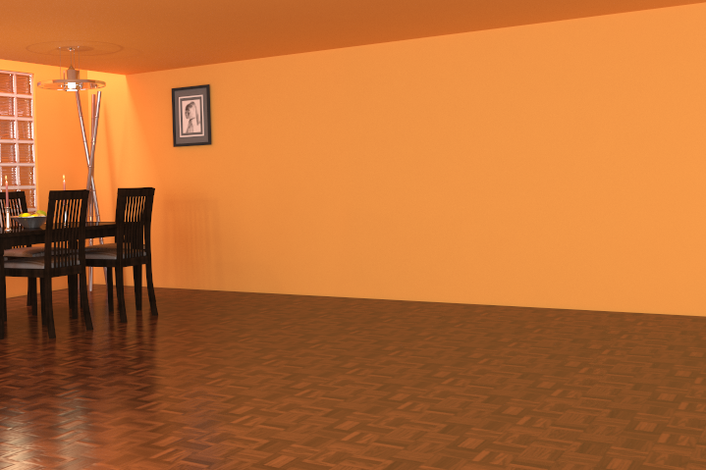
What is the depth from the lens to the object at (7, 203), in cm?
507.7
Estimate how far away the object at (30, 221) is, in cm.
534.0
